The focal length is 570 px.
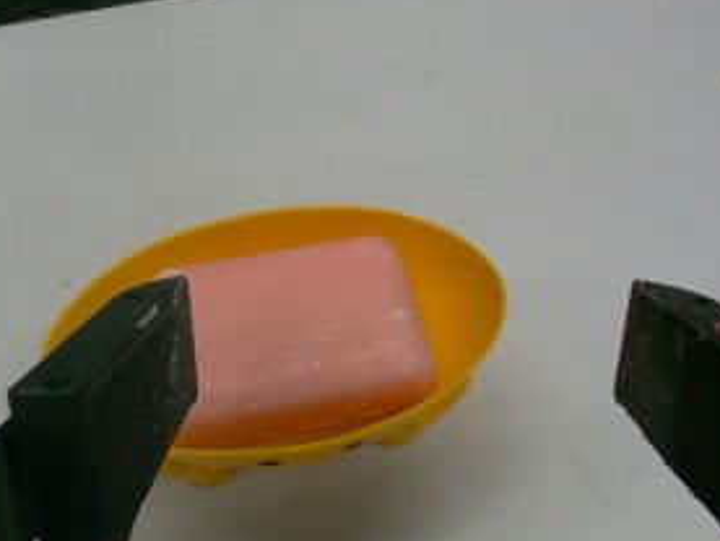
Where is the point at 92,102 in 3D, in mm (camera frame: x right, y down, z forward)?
(-136, -85, 284)

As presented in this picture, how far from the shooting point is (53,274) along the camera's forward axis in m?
0.227

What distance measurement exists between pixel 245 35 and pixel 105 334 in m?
0.282

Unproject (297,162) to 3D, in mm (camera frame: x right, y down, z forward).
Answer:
(-29, -51, 266)

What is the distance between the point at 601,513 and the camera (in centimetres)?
18.4

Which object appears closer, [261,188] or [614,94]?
[261,188]

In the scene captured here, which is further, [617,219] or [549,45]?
[549,45]

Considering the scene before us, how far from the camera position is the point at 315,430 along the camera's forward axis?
149 millimetres

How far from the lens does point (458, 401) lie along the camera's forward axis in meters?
0.204

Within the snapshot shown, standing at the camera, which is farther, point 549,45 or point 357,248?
point 549,45

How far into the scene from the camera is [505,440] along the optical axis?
196 mm

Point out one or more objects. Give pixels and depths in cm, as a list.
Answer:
- yellow dish (469,284): 17.4 cm

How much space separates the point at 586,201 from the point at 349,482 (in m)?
0.167

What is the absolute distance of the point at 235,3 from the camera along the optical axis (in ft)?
1.100

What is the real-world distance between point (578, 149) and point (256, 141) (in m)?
0.158

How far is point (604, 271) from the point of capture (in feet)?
0.786

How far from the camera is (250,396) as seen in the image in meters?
0.145

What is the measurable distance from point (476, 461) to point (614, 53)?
0.256 metres
